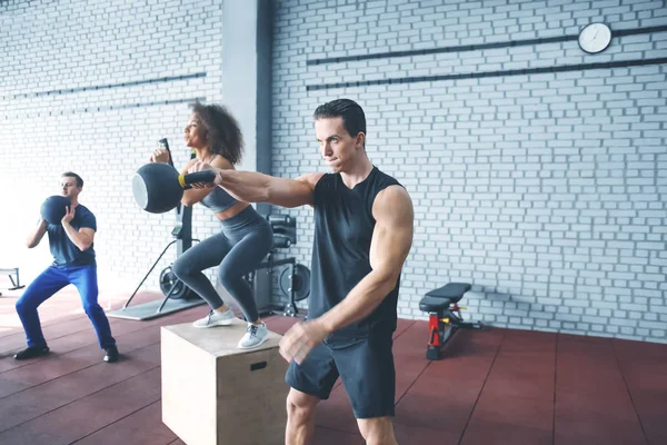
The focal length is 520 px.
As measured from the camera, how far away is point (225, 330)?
9.22 ft

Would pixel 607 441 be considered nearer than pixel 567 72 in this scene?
Yes

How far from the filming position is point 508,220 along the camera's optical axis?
4840mm

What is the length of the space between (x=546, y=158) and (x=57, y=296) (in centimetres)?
568

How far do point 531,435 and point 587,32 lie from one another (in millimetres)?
3511

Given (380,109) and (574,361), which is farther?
(380,109)

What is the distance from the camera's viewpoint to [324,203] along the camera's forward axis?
1.87 metres

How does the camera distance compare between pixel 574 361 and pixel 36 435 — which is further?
pixel 574 361

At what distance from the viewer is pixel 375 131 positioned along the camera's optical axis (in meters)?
5.25

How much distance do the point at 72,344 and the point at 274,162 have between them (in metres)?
2.66

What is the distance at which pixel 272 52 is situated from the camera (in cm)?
568

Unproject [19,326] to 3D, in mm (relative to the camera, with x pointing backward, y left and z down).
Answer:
(-4887, 2964, 981)

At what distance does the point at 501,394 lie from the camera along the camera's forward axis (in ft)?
10.8

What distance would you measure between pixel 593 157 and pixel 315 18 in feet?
10.1

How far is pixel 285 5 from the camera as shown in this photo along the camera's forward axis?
5.61m

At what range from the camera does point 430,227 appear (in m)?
5.10

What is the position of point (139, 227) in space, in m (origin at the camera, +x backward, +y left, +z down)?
(-6.52, 2.44, 0.06)

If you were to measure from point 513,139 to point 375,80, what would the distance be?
147 centimetres

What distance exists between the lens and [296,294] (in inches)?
210

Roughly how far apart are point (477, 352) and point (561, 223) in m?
1.47

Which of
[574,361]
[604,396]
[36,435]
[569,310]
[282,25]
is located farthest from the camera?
[282,25]

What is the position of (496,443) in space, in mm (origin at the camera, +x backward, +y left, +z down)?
(-2629, -827, 1120)

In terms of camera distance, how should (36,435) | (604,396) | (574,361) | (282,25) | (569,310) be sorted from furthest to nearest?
(282,25) → (569,310) → (574,361) → (604,396) → (36,435)
